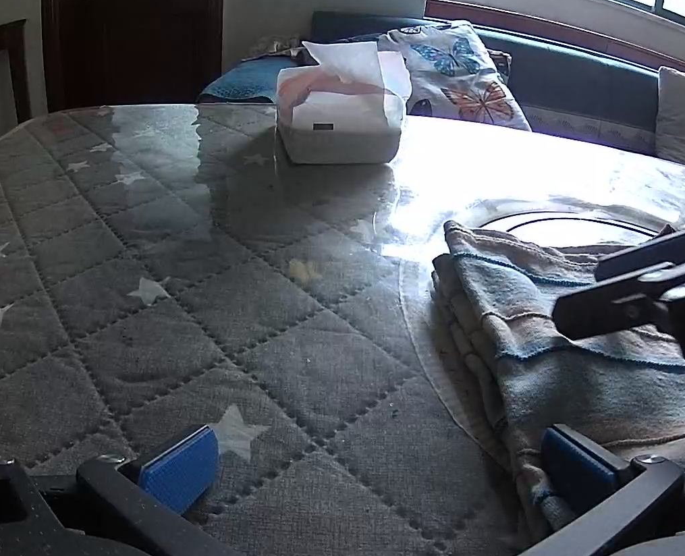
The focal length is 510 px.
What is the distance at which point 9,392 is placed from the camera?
0.550ft

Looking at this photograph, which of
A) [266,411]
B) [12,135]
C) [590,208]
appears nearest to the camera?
[266,411]

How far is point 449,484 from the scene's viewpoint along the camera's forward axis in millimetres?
150

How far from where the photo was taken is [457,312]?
0.22 metres

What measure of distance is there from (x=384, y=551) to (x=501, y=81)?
5.332ft

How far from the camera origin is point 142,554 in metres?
0.06

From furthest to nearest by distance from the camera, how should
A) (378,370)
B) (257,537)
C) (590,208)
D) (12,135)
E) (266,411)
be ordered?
(12,135) → (590,208) → (378,370) → (266,411) → (257,537)

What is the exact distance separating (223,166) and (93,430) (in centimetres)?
25.4

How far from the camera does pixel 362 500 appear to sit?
5.70 inches

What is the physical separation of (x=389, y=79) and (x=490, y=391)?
0.917 ft

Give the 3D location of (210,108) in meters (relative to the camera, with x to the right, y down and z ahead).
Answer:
(-0.146, -0.187, 0.518)

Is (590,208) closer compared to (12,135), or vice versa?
(590,208)

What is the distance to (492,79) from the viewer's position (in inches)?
57.66

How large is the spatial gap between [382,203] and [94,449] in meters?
0.23

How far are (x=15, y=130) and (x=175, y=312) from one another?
444 millimetres

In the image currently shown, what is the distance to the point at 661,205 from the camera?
39.2 cm

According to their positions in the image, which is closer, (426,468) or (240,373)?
(426,468)

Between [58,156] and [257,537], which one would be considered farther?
[58,156]

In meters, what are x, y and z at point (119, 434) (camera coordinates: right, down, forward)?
(-0.080, 0.054, 0.159)

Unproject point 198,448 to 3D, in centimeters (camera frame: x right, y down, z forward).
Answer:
(-4.0, 4.6, 13.0)

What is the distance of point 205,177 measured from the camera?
35.0cm

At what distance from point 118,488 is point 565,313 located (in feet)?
0.51

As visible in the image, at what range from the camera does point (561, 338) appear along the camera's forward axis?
0.18m
